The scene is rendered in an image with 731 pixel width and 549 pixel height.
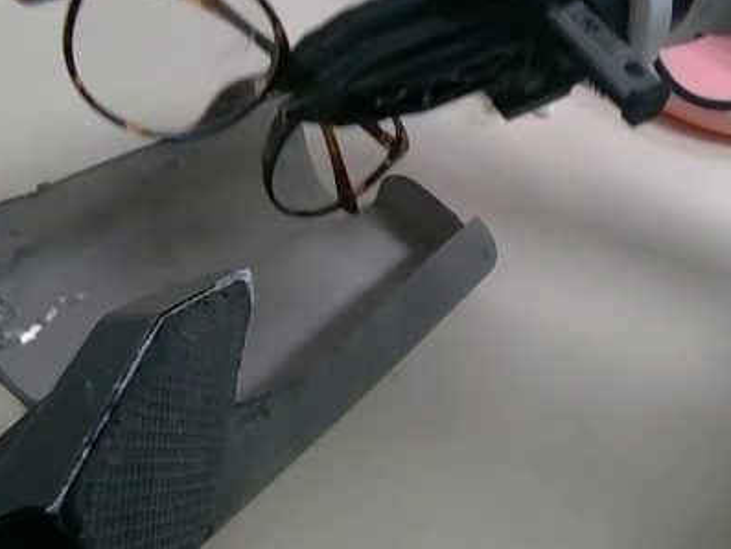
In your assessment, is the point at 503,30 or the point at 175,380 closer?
the point at 175,380

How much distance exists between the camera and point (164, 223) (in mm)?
276

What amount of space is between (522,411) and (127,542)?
204 millimetres

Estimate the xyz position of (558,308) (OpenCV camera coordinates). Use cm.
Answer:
(8.2, 1.5, 30.2)

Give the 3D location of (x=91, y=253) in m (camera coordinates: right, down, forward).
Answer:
(-0.094, -0.008, 0.261)

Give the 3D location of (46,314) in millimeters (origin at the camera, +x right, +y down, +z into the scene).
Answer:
(-101, 12, 242)

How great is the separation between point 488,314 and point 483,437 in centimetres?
6.0

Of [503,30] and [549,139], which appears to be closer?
[503,30]

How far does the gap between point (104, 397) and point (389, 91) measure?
0.152 meters

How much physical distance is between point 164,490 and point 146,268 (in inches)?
7.78

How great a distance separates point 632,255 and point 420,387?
0.150 meters

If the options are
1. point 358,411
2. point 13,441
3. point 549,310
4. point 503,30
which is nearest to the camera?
point 13,441

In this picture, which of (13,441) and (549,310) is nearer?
(13,441)

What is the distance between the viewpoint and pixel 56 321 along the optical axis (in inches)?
9.46

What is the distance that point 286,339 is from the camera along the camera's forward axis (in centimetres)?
25.7

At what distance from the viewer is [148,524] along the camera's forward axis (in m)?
0.074

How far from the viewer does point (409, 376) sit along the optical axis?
257mm

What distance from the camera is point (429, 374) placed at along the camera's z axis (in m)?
0.260

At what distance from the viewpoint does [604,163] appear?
1.323 ft

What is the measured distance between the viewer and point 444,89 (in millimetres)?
211

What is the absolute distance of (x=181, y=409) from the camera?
0.082 meters

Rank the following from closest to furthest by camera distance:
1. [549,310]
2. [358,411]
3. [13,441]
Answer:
[13,441] → [358,411] → [549,310]

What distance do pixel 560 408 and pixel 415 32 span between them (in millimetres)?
144
